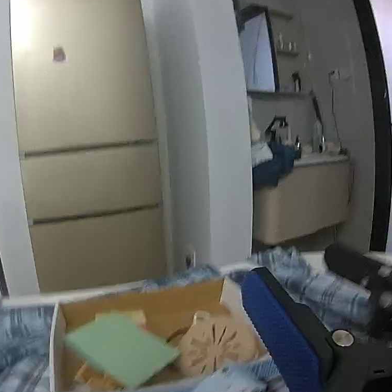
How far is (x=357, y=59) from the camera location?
182.8 centimetres

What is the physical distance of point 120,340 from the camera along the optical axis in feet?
0.943

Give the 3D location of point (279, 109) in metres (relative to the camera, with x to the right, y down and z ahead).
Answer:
(0.591, -0.571, 2.091)

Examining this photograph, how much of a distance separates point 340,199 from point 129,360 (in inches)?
72.82

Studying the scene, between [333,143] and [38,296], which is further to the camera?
[333,143]

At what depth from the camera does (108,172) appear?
113.5 centimetres

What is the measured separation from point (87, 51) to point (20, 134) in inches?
15.57

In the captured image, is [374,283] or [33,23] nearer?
[374,283]

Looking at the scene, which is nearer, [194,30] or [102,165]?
[102,165]

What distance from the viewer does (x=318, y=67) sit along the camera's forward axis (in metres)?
2.131

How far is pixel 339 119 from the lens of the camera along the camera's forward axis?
207.2 centimetres

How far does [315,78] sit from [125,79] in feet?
5.427

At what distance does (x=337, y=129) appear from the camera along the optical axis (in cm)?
210.7

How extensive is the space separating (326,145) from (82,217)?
163.0 centimetres

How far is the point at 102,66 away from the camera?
1.069 m

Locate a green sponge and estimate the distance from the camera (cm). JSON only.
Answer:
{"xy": [121, 348], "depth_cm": 27.8}

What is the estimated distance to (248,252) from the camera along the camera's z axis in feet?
5.231

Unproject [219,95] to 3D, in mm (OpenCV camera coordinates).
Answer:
(119, -444, 1394)
